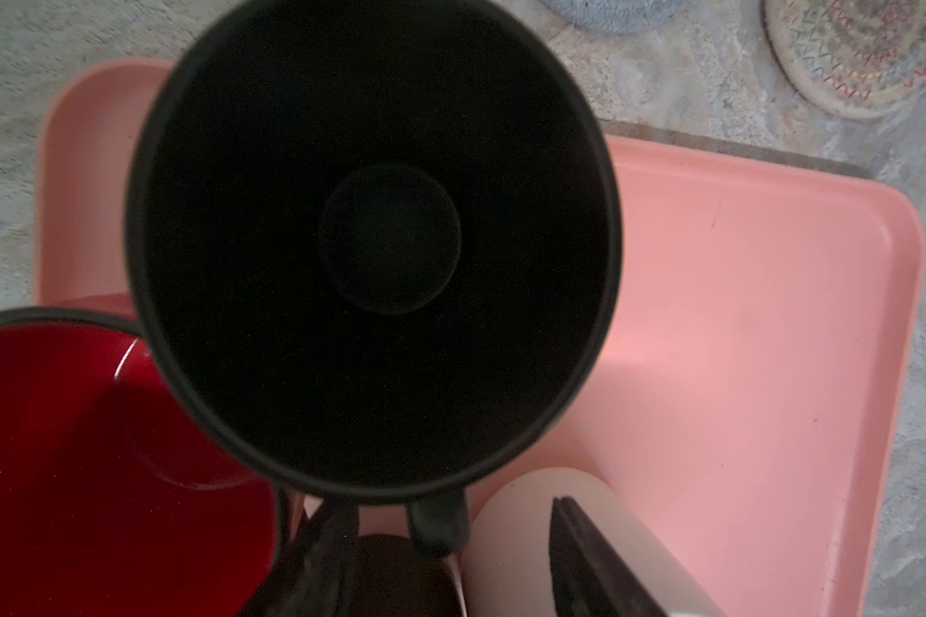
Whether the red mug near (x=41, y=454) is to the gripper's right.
no

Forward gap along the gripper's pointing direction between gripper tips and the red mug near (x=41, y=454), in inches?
roughly 1.1 inches

